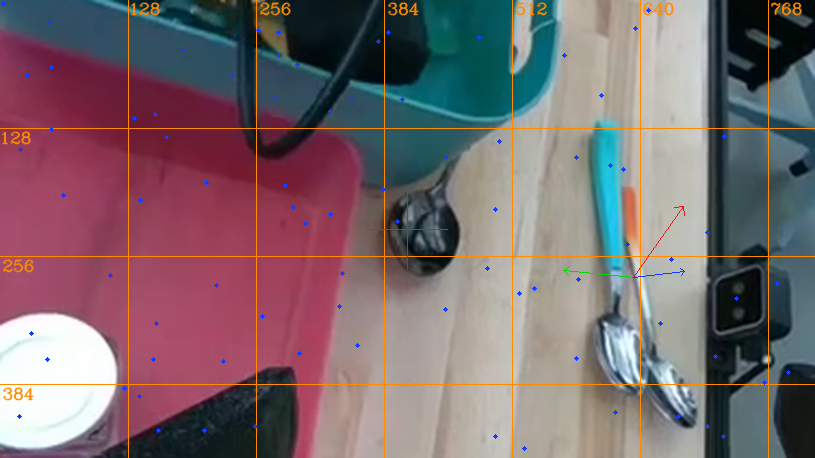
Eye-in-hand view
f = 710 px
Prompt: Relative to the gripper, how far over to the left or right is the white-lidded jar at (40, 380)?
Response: left by 0.149 m

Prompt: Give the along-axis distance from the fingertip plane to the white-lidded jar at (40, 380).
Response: 0.100 m

